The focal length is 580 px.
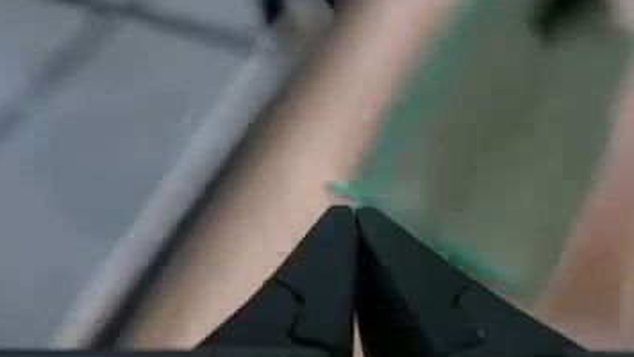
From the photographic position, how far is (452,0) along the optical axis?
1.578 ft

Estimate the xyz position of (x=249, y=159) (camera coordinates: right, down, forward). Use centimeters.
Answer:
(-5.0, -1.4, 42.3)

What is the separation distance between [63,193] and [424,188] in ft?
4.296

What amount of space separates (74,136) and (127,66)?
0.275 meters

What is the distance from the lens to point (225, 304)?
36.5 centimetres

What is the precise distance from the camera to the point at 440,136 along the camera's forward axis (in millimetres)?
409

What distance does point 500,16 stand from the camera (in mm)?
464

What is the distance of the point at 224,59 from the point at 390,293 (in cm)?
165.8

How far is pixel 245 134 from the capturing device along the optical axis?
0.436m

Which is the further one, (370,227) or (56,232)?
(56,232)

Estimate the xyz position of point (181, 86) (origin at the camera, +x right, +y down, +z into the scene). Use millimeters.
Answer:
(-389, -264, 1635)

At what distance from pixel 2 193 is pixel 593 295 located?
1532mm

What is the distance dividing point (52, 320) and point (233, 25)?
96.4 cm

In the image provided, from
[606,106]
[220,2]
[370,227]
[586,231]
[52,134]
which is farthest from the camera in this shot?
[220,2]

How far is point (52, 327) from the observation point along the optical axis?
4.185ft

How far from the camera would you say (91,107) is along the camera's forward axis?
1643mm

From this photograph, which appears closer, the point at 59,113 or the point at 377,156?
the point at 377,156

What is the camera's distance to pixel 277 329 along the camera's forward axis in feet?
0.206

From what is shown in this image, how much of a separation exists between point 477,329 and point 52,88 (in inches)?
73.21

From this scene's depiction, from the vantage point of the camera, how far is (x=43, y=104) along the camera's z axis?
1681 mm

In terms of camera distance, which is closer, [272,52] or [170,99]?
[272,52]

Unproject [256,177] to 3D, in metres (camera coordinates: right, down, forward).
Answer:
(-0.043, -0.001, 0.413)

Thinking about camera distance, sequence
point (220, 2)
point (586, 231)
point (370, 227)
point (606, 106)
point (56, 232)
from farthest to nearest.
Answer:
1. point (220, 2)
2. point (56, 232)
3. point (606, 106)
4. point (586, 231)
5. point (370, 227)
